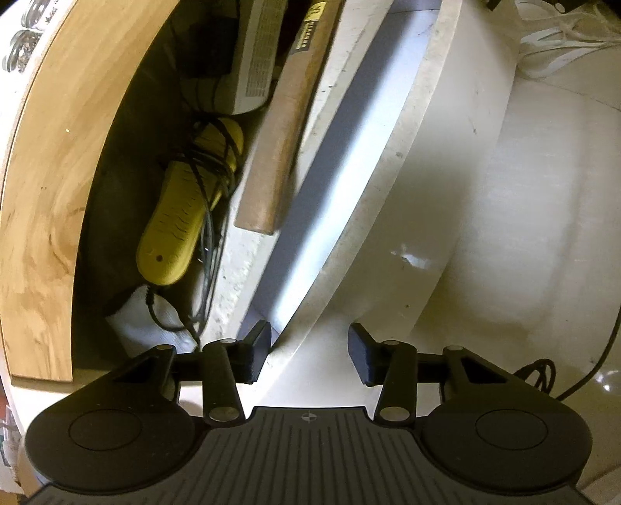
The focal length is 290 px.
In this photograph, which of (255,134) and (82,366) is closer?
(82,366)

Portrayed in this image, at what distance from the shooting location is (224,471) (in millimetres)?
44

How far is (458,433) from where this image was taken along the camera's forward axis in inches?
1.99

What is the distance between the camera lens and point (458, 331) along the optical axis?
0.859 ft

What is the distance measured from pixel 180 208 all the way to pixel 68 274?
4.30 inches

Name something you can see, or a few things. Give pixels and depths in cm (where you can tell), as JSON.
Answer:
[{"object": "wooden handle", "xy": [280, 155], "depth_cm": 16.6}, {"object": "white cloth", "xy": [151, 323], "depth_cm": 21.1}, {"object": "wooden tabletop", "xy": [58, 175]}, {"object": "white vented box", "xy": [256, 58], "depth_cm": 18.9}, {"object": "pale glossy floor", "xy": [524, 253], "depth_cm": 22.5}]

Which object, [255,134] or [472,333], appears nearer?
[255,134]

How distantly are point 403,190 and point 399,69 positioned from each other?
0.629 ft

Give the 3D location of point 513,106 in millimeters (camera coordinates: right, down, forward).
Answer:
(236, -178, 234)

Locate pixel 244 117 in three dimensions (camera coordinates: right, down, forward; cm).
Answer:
(-5.6, -12.6, 22.8)

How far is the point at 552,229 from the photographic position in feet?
0.67

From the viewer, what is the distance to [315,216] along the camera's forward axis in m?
0.28

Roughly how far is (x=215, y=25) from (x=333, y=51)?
10.3cm

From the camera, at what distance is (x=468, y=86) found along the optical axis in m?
0.13

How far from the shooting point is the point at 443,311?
277 millimetres

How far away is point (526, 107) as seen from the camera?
0.729ft

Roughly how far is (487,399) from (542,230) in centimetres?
24.5

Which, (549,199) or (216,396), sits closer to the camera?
(216,396)
